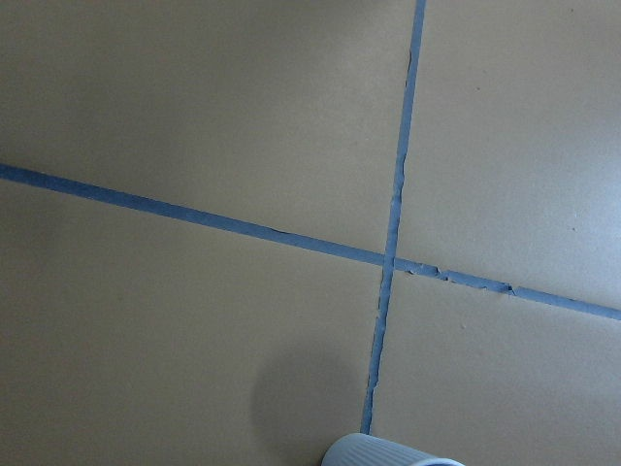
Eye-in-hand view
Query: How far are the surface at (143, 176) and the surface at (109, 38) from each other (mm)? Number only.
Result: 105
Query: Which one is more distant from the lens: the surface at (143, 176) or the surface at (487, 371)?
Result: surface at (487, 371)
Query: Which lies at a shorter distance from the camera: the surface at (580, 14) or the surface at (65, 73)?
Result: surface at (65, 73)
